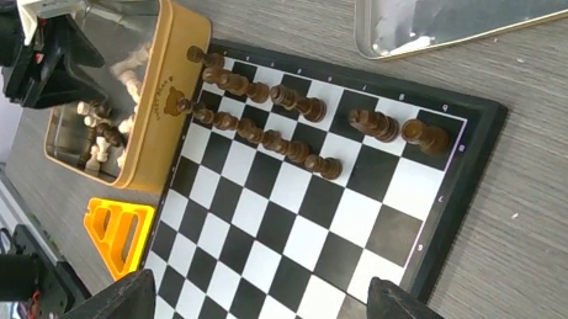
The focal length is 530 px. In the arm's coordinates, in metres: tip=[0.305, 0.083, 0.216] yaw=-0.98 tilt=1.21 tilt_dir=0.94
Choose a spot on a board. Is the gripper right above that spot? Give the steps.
Board: pixel (277, 238)
Where the gripper would land: (505, 309)
Offset right in the picture ~ -0.157 m
Offset up in the picture ~ 0.056 m
Picture right, in the arm's axes = (cos(yaw), sin(yaw)) = (cos(-0.98), sin(-0.98)) = (0.557, -0.830)
Picture up, in the arm's axes = (-sin(yaw), cos(yaw)) = (0.830, 0.557)
Move = offset right * picture right + offset up * picture up = -0.157 * (0.557, -0.830) + 0.056 * (0.830, 0.557) = (-0.041, 0.162) m
Goal = tip + move = (0.305, 0.083) + (-0.041, 0.162) = (0.264, 0.245) m
Length of the move = sqrt((-0.041)**2 + 0.162**2) = 0.167 m
Lined up (within 0.02 m)? 0.167 >= 0.02, so no
